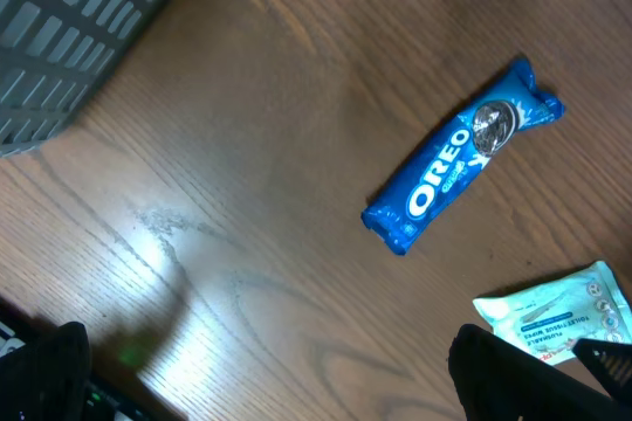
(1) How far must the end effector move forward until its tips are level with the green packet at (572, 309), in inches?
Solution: About 8.9 inches along the axis.
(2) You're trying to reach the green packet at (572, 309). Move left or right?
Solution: Right.
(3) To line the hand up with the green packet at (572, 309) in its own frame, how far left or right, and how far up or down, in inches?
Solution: The gripper should go 12.1 inches right and 7.2 inches down.
